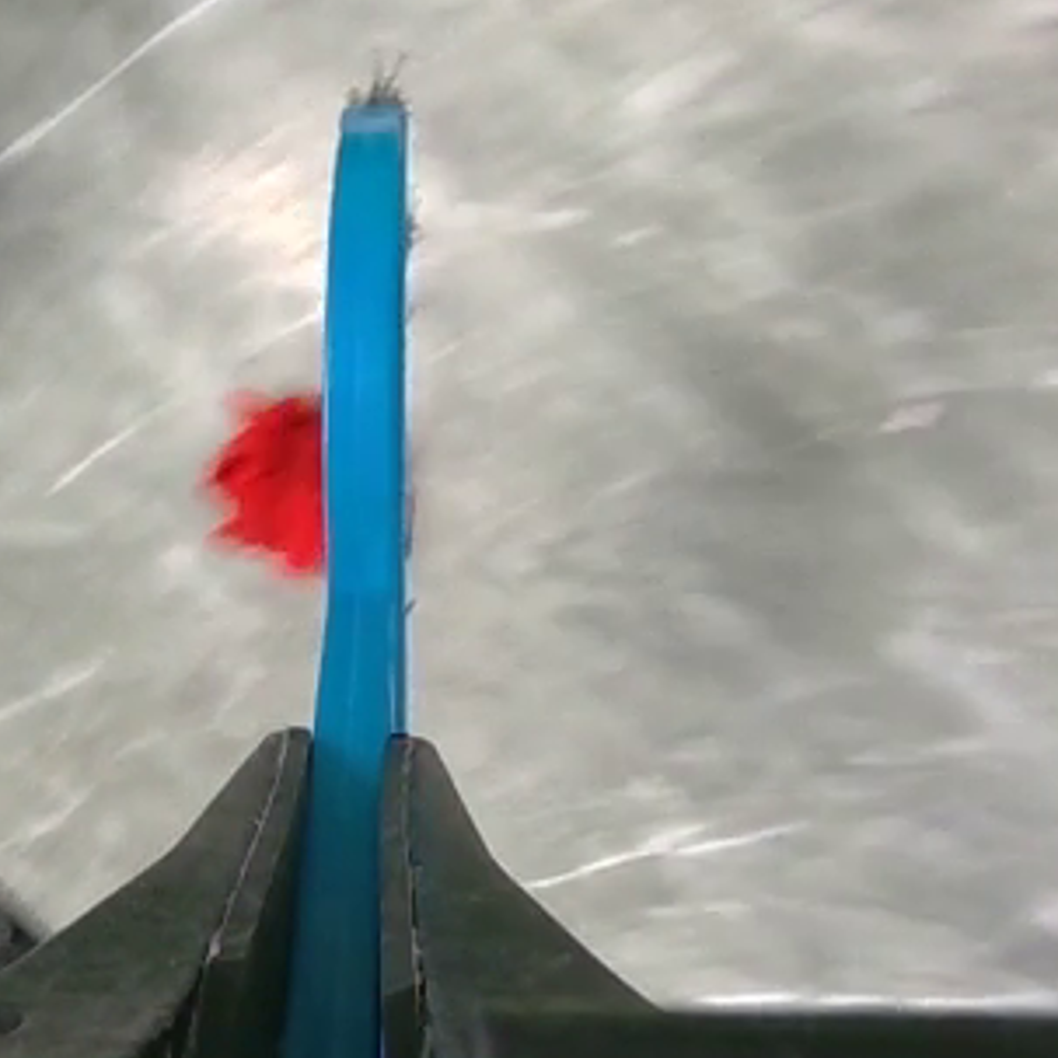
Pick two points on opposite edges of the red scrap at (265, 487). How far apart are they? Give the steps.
True size: about 3.9 cm
Edge pixels: (265, 399), (265, 556)
Size in pixels = 556 - 399 = 157 px
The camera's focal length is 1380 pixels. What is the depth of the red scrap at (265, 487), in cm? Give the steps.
Depth = focal length * true size / size in pixels = 1380 * 3.9 / 157 = 34.3 cm
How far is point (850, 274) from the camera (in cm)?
28.9
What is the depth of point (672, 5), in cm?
28.6
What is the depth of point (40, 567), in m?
0.380
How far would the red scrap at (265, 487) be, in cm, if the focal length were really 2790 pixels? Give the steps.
Depth = focal length * true size / size in pixels = 2790 * 3.9 / 157 = 69.3 cm
